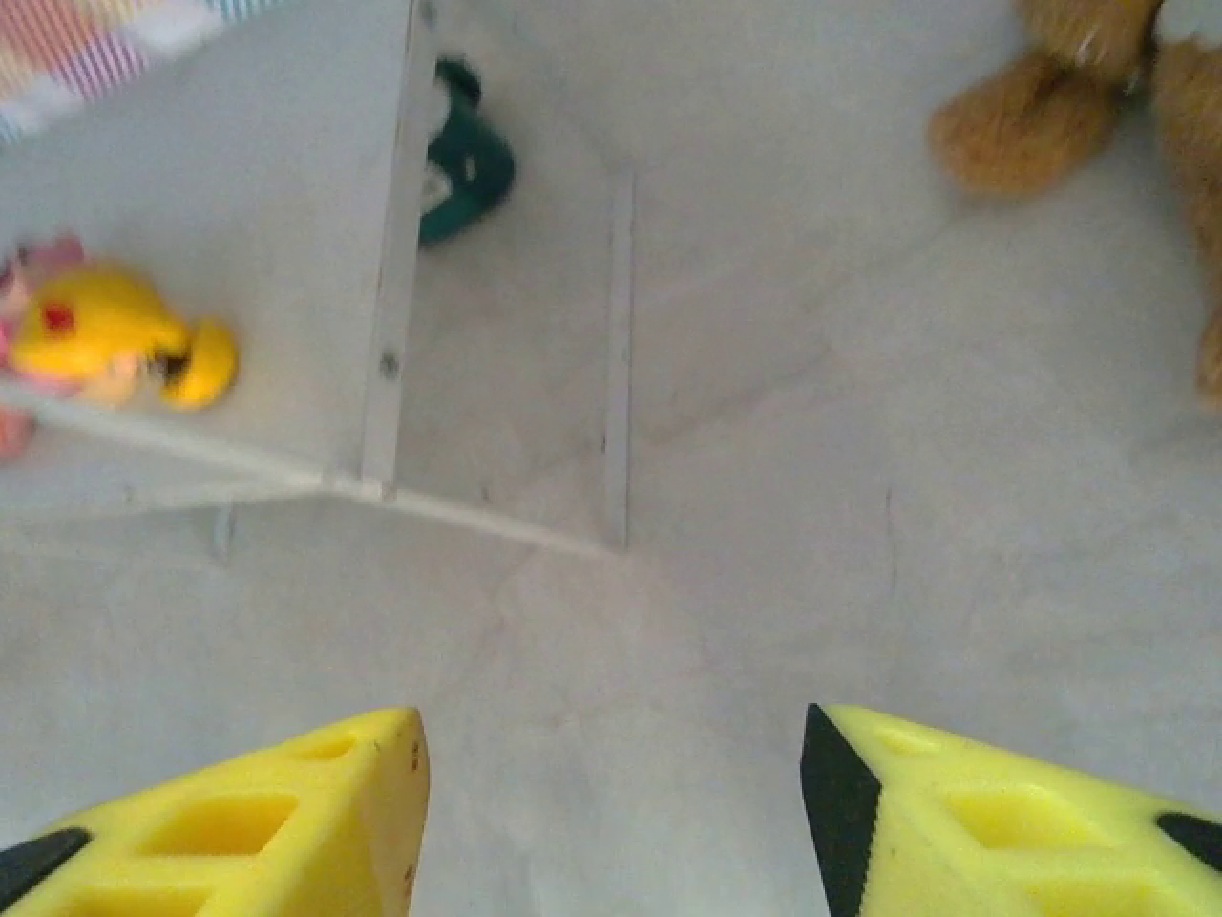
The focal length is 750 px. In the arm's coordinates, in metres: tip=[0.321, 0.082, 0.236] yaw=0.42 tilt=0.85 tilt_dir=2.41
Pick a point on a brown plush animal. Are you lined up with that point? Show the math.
Brown plush animal: pixel (1007, 138)
Where the gripper would land, going straight down: (863, 706)
Offset right in the picture ≈ 0.080 m
Offset up in the picture ≈ 0.204 m
Picture right, in the arm's axes = (cos(yaw), sin(yaw)) = (cos(0.42), sin(0.42)) = (0.913, 0.408)
Picture up, in the arm's axes = (-sin(yaw), cos(yaw)) = (-0.408, 0.913)
Move = offset right × picture right + offset up × picture up = 0.080 × (0.913, 0.408) + 0.204 × (-0.408, 0.913) = (-0.010, 0.219) m
Goal = tip + move = (0.321, 0.082) + (-0.010, 0.219) = (0.311, 0.301) m
Length of the move = √((-0.010)² + 0.219²) = 0.219 m
Lined up (within 0.02 m)? 0.219 ≥ 0.02, so no
